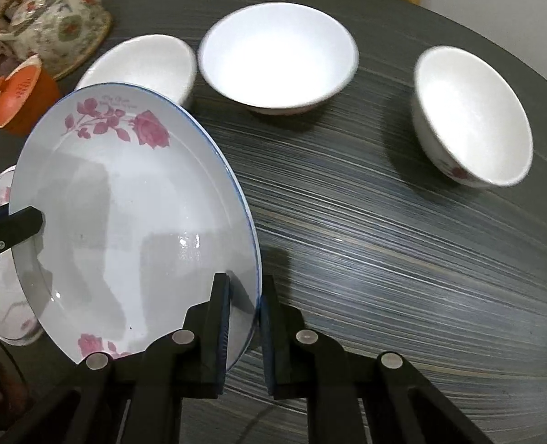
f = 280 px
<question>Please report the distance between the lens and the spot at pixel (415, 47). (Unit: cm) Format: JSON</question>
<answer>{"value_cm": 20.3}</answer>
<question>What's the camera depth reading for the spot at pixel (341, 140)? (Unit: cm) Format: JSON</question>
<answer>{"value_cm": 18.9}</answer>
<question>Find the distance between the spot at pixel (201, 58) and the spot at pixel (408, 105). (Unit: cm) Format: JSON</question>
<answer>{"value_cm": 16.0}</answer>
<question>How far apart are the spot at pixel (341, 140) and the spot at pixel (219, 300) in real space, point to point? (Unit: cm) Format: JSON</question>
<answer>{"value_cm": 14.3}</answer>
